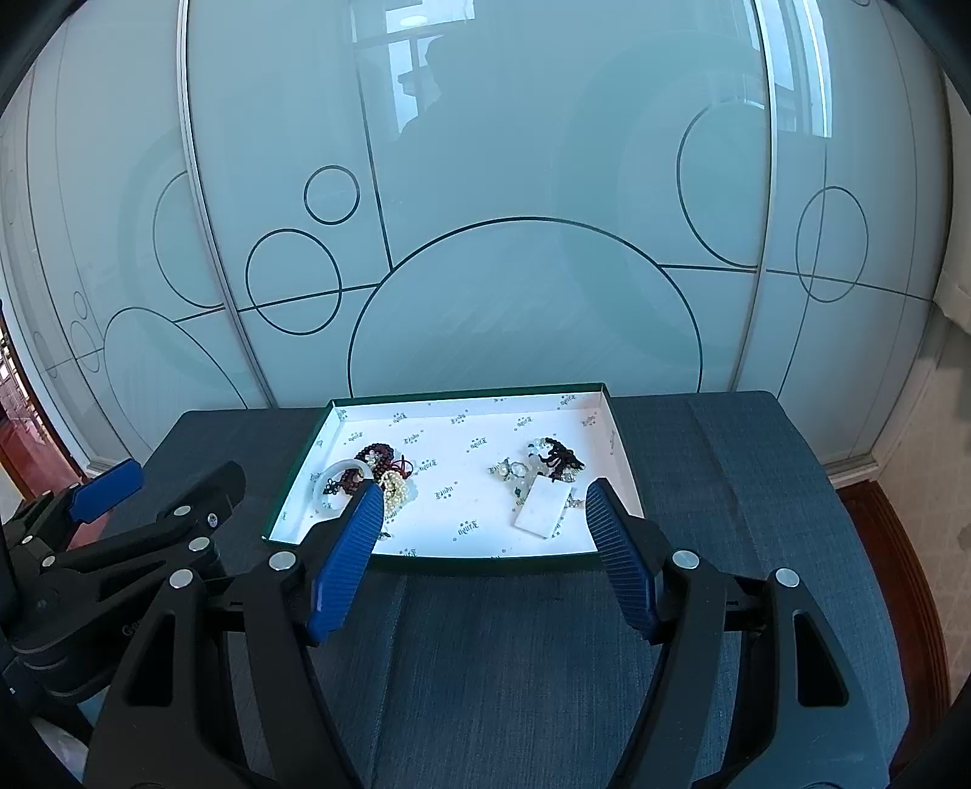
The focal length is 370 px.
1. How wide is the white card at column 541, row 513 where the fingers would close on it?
Probably around 1.4 in.
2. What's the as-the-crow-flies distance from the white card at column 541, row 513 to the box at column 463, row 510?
2.8 in or so.
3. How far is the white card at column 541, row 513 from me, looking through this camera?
That's 12.3 in.
